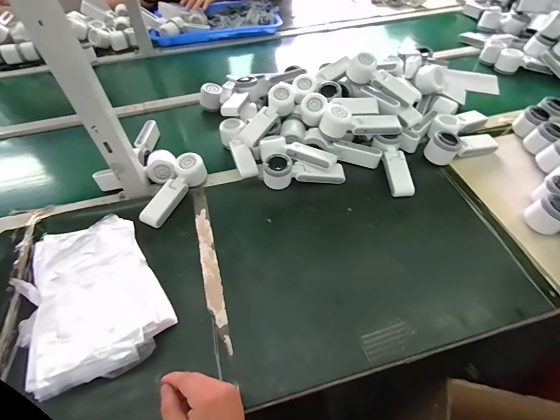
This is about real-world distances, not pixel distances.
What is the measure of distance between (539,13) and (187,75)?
1.167 meters

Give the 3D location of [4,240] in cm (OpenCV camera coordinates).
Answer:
(-51.5, 5.6, 56.9)

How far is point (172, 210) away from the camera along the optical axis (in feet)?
1.948

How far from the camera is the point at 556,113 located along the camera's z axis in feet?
2.297

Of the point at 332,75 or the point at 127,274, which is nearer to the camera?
the point at 127,274

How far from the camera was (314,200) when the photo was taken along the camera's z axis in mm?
620

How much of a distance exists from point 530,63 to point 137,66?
1246 millimetres

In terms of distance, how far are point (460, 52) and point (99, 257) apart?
118.8 centimetres

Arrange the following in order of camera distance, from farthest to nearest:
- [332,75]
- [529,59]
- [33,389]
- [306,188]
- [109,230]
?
[529,59], [332,75], [306,188], [109,230], [33,389]

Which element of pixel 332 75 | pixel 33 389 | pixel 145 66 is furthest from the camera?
pixel 145 66

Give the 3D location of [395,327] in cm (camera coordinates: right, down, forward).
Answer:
(17.3, 17.6, 47.2)

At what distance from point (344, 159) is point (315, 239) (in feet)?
0.678

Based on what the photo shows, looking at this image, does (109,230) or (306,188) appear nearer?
(109,230)

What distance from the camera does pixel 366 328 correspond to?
50.1 centimetres

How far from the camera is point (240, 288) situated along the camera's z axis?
516 millimetres

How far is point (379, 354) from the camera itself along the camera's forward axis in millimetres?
447

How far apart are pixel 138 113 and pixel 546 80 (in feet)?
3.954

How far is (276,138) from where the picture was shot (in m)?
0.664

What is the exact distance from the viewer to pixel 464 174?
0.668 metres

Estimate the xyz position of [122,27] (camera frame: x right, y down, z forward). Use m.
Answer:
(-0.582, -0.676, 1.110)

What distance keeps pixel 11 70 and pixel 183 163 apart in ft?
2.875

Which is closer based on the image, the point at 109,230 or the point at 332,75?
the point at 109,230

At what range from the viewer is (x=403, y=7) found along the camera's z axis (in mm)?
1270
